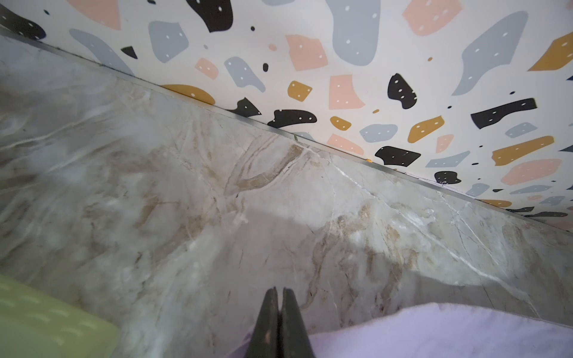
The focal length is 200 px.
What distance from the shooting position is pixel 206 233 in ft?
0.519

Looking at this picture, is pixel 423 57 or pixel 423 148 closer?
pixel 423 57

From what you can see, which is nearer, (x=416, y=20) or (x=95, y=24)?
(x=416, y=20)

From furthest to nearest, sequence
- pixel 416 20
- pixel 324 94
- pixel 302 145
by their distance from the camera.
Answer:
pixel 302 145 > pixel 324 94 > pixel 416 20

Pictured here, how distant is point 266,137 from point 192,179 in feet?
0.265

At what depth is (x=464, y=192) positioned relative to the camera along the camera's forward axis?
32.5cm

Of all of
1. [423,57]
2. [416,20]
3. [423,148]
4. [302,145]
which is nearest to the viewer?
[416,20]

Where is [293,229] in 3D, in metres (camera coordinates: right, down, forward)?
(0.009, 0.036, 0.184)

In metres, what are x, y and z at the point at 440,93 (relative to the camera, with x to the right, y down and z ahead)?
(0.141, -0.078, 0.180)

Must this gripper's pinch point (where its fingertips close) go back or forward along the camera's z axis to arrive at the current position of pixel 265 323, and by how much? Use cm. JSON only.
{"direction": "back", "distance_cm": 2.3}

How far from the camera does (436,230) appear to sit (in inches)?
9.84

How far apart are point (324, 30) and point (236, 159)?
0.384 ft

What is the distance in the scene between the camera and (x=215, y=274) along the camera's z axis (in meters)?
0.152

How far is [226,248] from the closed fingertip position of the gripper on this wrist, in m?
0.079

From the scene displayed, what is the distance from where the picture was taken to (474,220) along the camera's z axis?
0.931ft

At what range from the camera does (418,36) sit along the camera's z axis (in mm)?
142

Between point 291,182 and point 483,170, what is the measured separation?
274 mm

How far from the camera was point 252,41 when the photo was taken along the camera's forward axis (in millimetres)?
156

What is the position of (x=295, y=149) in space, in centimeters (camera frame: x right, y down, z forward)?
(1.3, -3.7, 21.3)

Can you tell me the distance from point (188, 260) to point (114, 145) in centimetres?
10.2

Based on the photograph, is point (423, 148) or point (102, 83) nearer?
point (102, 83)

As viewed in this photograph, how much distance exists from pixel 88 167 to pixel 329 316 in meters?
0.215

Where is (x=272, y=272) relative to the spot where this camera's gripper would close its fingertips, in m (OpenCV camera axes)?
(-0.008, 0.015, 0.072)

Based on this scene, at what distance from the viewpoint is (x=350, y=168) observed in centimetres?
23.2

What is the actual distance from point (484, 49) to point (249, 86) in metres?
0.184

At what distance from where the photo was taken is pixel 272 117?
22.6 cm

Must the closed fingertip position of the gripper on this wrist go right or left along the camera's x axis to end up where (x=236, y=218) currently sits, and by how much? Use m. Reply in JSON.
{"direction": "left", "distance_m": 0.038}
